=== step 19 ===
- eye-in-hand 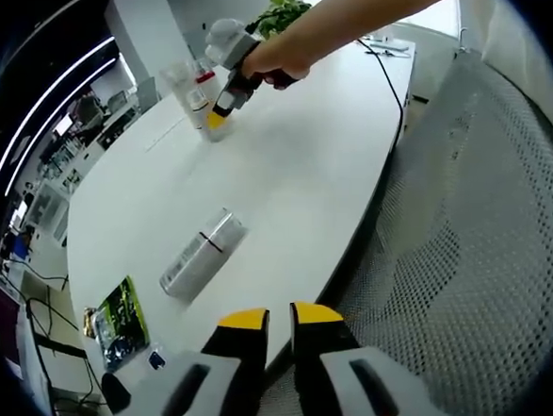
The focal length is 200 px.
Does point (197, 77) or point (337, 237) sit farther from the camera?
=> I'd go with point (197, 77).
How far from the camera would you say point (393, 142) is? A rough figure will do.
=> It's roughly 27cm from the lens.
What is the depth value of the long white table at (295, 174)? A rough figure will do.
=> Around 27cm.
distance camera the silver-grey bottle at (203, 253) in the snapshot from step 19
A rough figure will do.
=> About 20cm.
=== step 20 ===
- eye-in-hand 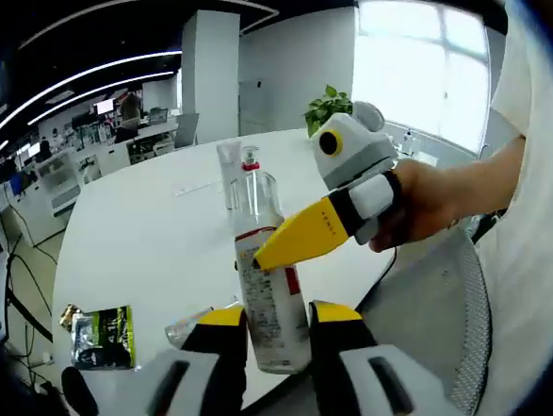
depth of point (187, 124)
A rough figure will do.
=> It's about 191cm away.
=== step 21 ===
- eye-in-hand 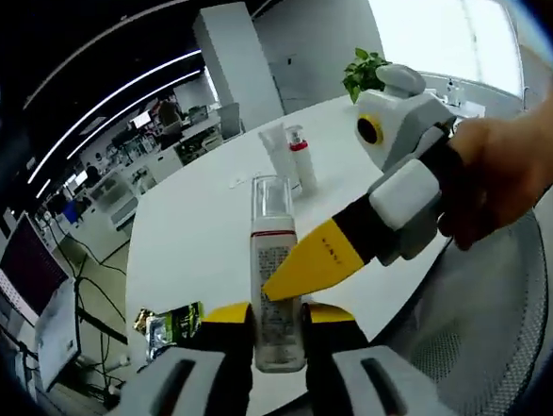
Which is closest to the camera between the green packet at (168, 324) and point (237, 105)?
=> The green packet at (168, 324) is the nearer one.
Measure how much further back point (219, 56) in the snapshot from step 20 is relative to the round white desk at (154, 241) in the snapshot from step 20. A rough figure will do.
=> Roughly 181cm farther from the camera.
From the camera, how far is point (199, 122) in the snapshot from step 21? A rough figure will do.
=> 324cm, roughly.
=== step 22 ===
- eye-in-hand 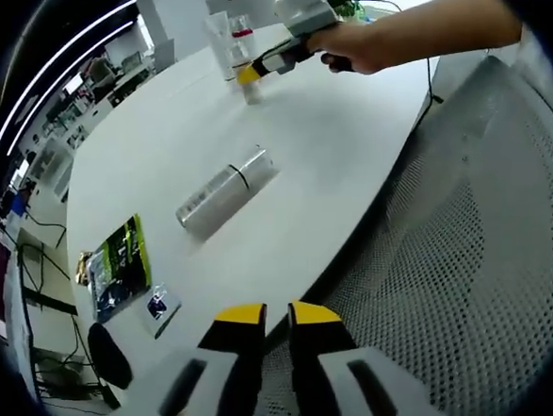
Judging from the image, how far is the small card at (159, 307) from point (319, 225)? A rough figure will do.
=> It's about 19cm.
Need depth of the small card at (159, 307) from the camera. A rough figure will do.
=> Looks like 17cm.
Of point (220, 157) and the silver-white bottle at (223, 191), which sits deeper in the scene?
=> Point (220, 157), by depth.
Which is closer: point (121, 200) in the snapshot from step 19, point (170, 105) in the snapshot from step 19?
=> Point (121, 200) in the snapshot from step 19.
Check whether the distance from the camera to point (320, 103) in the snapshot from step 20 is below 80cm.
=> No.
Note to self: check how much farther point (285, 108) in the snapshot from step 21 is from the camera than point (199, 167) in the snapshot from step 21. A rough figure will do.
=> My estimate is 249cm.
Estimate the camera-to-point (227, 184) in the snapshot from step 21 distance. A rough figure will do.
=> That's 67cm.
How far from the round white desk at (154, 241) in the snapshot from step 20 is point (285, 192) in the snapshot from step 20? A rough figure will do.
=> That's roughly 39cm.
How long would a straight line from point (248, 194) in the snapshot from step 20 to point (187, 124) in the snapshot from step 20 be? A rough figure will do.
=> Close to 224cm.
